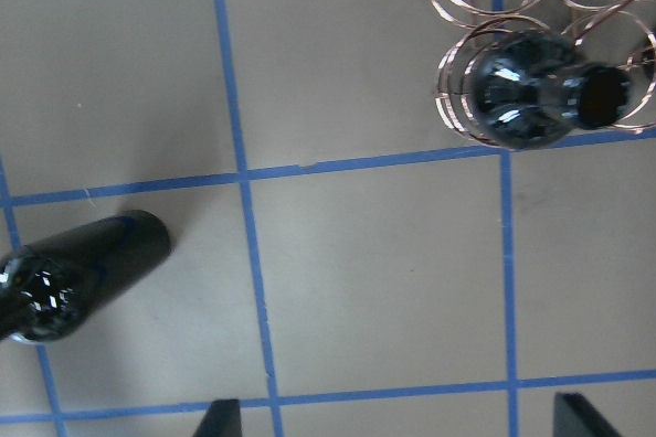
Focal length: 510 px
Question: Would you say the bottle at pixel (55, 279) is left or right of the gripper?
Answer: left

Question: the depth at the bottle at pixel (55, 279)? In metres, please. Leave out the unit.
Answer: 0.346

